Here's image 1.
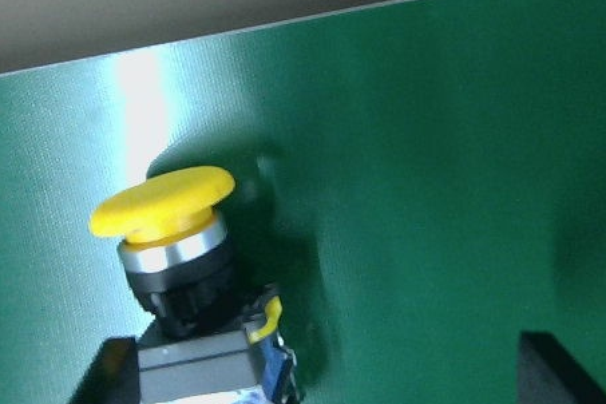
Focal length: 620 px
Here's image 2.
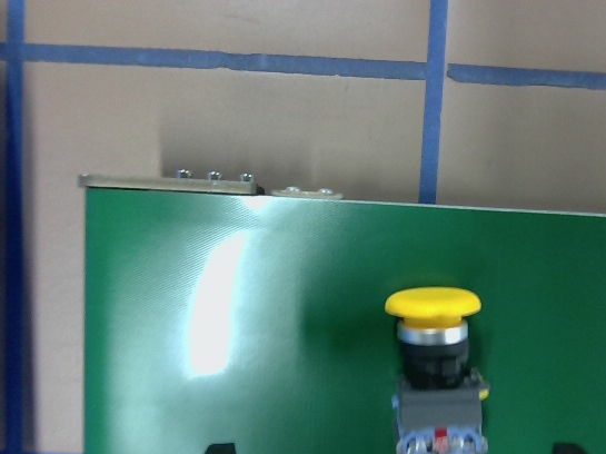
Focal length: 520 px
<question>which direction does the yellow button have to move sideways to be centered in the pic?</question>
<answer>Left</answer>
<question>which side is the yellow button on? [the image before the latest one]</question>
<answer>Left</answer>
